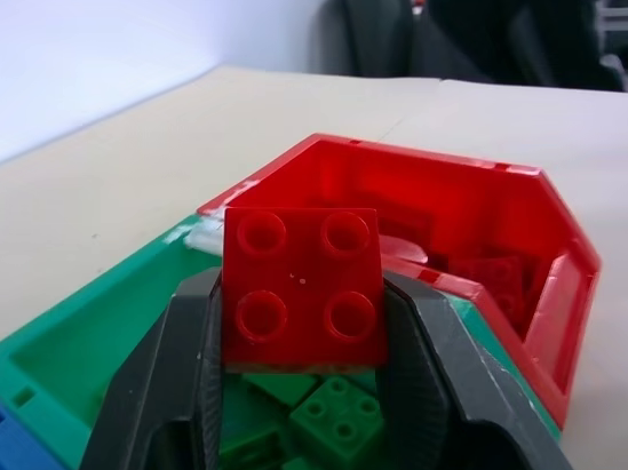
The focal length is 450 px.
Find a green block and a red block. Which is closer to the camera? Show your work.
Green block: at (340, 424), depth: about 18.2 cm
Red block: at (302, 271), depth: about 9.0 cm
Depths: 9.0 < 18.2
Closer to the camera: red block
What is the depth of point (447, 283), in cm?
16.9
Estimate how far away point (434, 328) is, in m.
0.070
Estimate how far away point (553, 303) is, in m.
0.197
